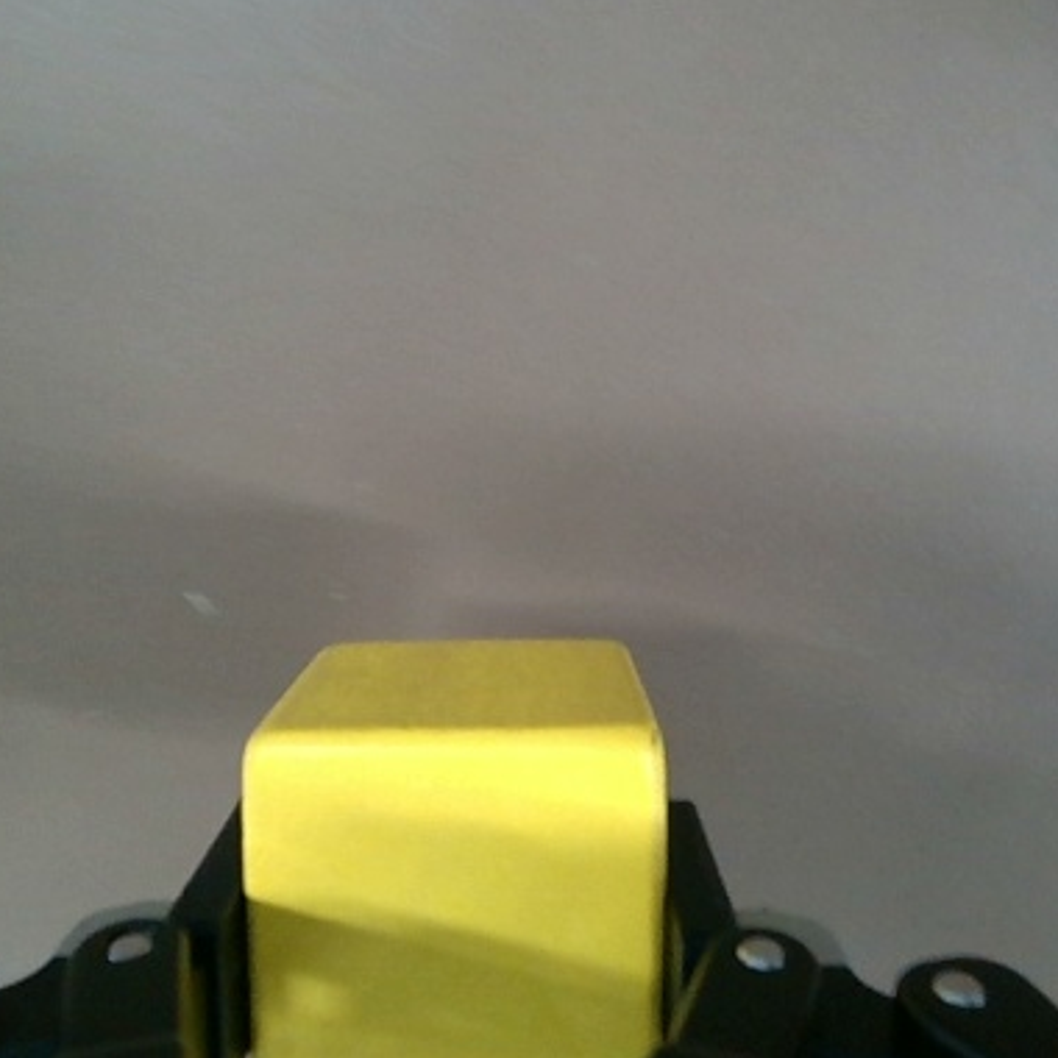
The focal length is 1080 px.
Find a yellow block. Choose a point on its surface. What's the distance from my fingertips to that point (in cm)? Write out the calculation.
Where the fingertips would meet: pixel (476, 858), depth ~ 16.4 cm
Yellow block: pixel (449, 797), depth ~ 13.0 cm
Ahead = object depth - fingertip depth = 13.0 - 16.4 = -3.4 cm
Right of the fingertips ~ -0.1 cm
Down from the fingertips ~ -2.0 cm
Distance = sqrt(ahead**2 + right**2 + down**2) = sqrt((-3.4)**2 + (-0.1)**2 + (-2.0)**2) = 3.9 cm
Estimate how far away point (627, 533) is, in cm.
23.9
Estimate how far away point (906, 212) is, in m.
0.22
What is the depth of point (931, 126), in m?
0.22
